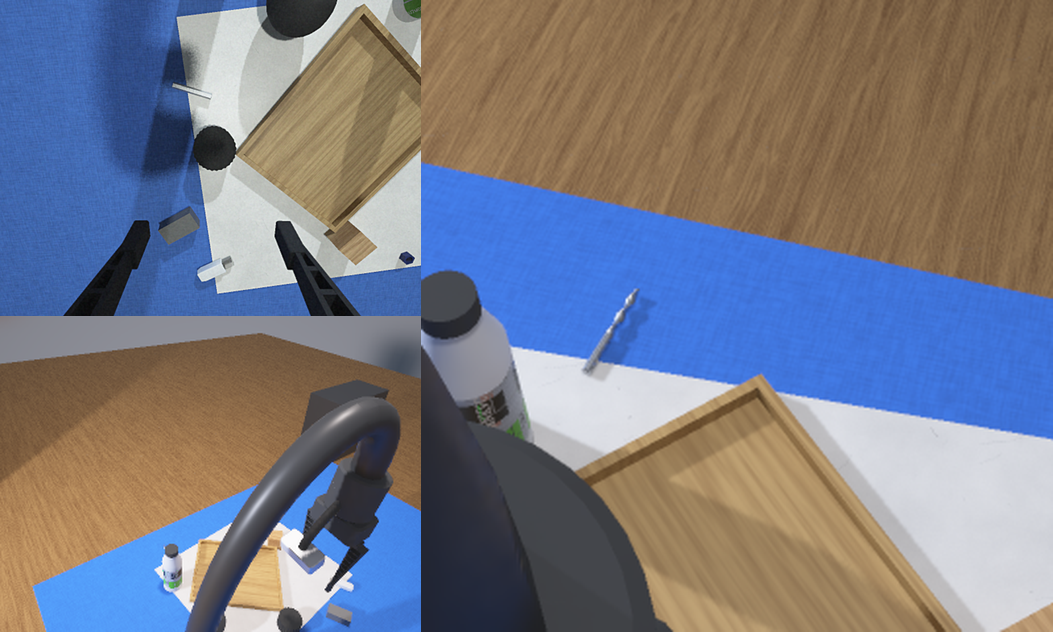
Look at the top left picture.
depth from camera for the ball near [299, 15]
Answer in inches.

Somewhere near 8.1 inches.

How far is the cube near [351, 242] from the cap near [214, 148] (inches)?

They're about 8.7 inches apart.

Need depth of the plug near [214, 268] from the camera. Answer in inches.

Roughly 13.1 inches from the viewpoint.

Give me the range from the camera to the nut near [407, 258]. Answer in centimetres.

Maybe 34.6 centimetres.

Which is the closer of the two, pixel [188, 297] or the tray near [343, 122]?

Should be the tray near [343, 122].

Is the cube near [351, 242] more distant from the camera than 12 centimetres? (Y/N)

Y

